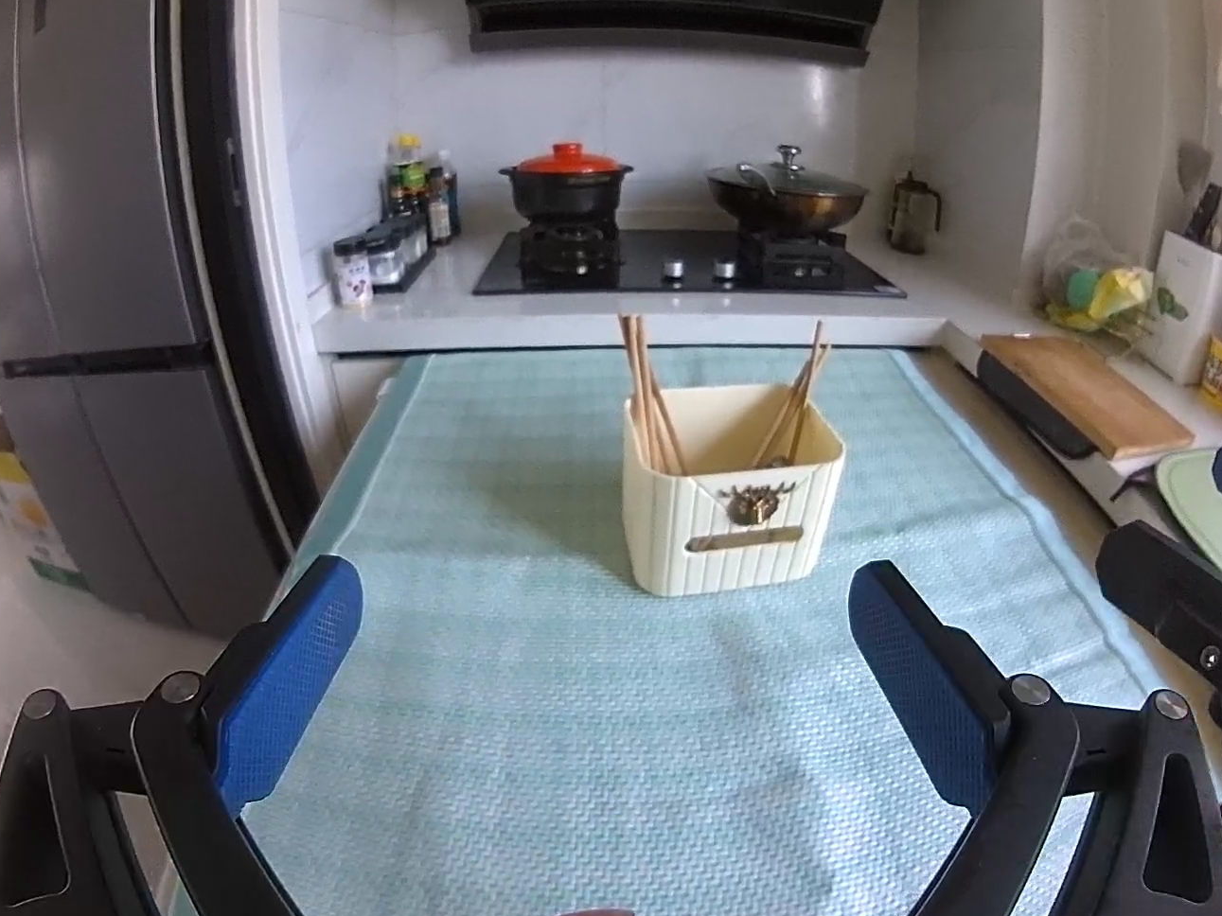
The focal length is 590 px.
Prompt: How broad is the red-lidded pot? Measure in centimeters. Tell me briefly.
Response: Just about 20.0 centimetres.

